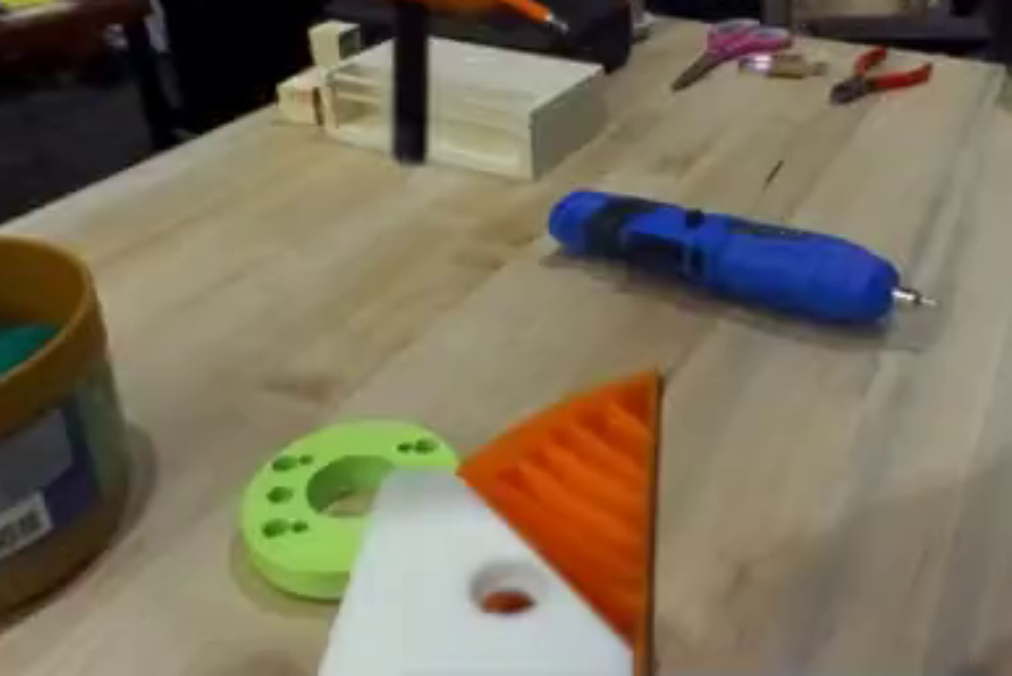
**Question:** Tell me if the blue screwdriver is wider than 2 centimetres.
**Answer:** Yes

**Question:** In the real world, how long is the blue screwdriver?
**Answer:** 22.5 centimetres

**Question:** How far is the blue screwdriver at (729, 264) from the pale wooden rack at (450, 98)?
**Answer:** 28.6 centimetres

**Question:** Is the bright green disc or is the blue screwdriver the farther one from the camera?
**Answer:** The blue screwdriver

